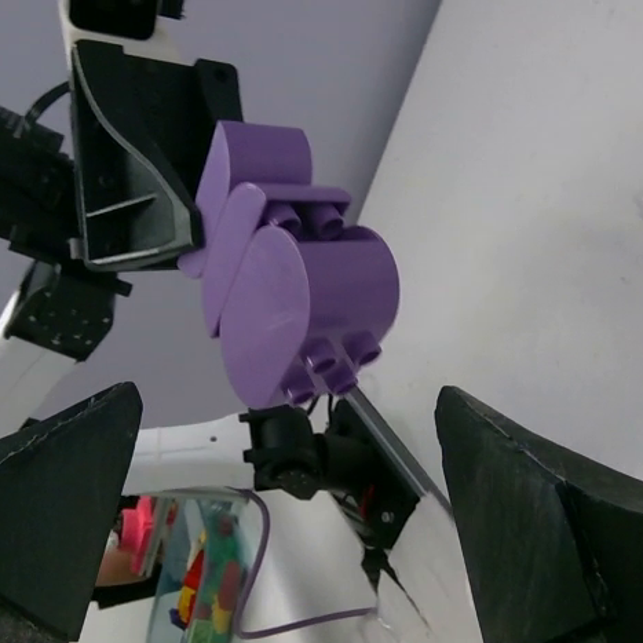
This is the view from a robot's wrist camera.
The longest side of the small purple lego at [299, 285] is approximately 91 millimetres.
